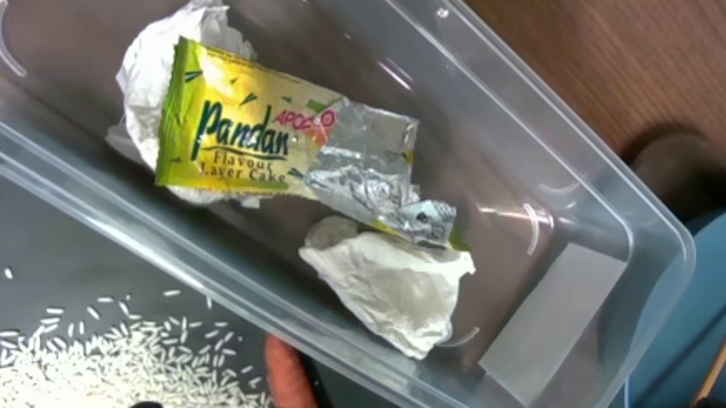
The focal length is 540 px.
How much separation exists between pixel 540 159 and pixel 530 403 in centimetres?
12.4

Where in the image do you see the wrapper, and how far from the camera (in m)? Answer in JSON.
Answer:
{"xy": [270, 137], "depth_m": 0.239}

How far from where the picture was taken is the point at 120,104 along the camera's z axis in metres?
0.263

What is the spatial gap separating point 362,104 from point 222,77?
0.085 m

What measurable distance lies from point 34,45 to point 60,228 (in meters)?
0.080

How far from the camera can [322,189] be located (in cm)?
25.0

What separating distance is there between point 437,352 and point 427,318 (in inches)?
2.20

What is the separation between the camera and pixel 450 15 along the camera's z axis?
201 mm

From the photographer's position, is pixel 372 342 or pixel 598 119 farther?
pixel 598 119

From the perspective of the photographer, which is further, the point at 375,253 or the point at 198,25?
the point at 375,253

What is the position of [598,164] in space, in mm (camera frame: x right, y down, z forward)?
(102, -17, 226)

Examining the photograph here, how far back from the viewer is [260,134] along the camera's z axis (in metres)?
0.237

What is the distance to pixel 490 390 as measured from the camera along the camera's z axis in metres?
0.280

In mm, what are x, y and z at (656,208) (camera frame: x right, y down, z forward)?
(130, 2, 226)

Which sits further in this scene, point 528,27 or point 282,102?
point 528,27

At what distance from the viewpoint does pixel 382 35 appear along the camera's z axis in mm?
283

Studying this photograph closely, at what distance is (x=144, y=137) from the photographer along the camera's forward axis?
23.4cm

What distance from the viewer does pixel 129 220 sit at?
0.647 feet
